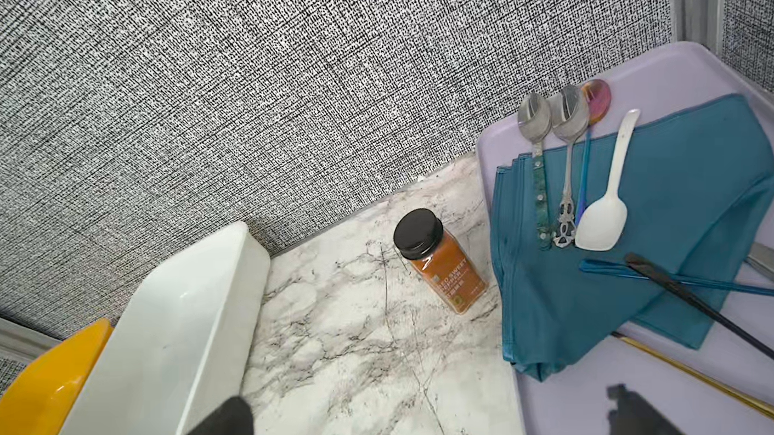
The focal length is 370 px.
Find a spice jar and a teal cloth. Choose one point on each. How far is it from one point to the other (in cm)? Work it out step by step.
Spice jar: at (426, 244), depth: about 31.3 cm
Teal cloth: at (700, 175), depth: about 32.3 cm
Offset across the image: about 24.7 cm
Depth offset = 32.3 - 31.3 = 1.0 cm
Distance = sqrt(offset across the image^2 + depth offset^2) = sqrt(24.7^2 + 1.0^2) = 24.7 cm
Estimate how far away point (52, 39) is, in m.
0.427
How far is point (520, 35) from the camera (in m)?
0.468
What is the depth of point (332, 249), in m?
0.549
